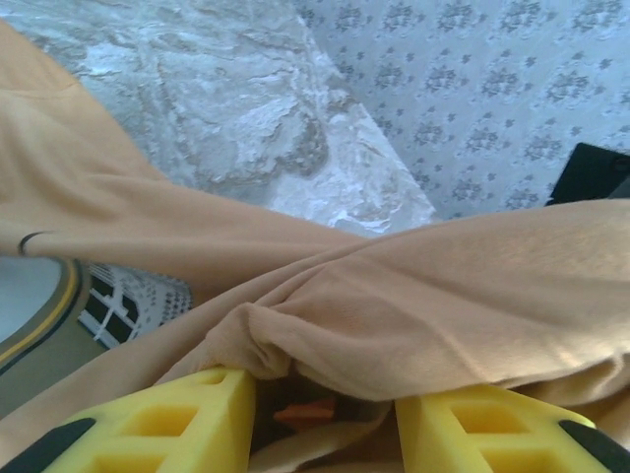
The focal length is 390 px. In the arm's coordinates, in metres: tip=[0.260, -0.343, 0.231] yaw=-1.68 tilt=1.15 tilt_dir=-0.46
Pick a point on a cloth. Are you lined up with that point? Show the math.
Cloth: at (504, 300)
Where the gripper would land, going straight down: (325, 382)
Error right in the image ≈ 0.008 m
Error up in the image ≈ 0.008 m
Image right, in the arm's axes = (cos(yaw), sin(yaw)) = (cos(-1.68), sin(-1.68)) = (-0.109, -0.994)
Image up, in the arm's axes = (-sin(yaw), cos(yaw)) = (0.994, -0.109)
Move = error right × image right + error up × image up = 0.008 × (-0.109, -0.994) + 0.008 × (0.994, -0.109) = (0.007, -0.009) m
Target = tip + move = (0.260, -0.343) + (0.007, -0.009) = (0.267, -0.352) m
Length of the move = √(0.007² + (-0.009)²) = 0.011 m
Lined up (within 0.02 m)? 0.011 < 0.02, so yes
